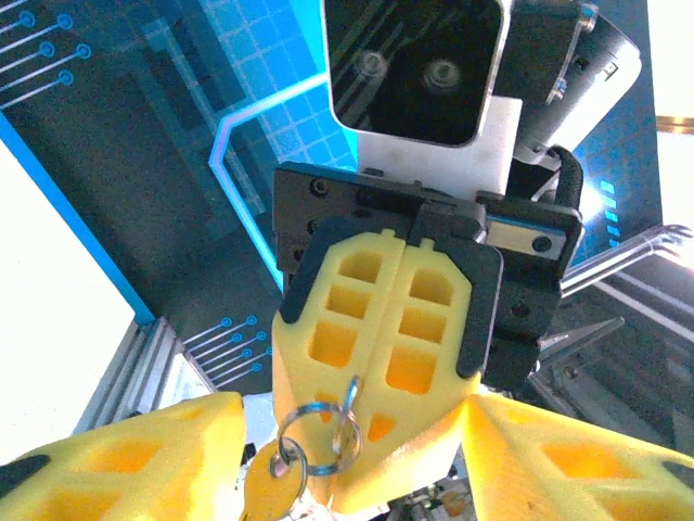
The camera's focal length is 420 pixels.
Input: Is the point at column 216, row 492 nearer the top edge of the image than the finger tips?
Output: No.
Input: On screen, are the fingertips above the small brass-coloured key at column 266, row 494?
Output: Yes.
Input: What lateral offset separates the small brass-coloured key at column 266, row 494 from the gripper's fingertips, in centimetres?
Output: My estimate is 1.6 cm to the left.
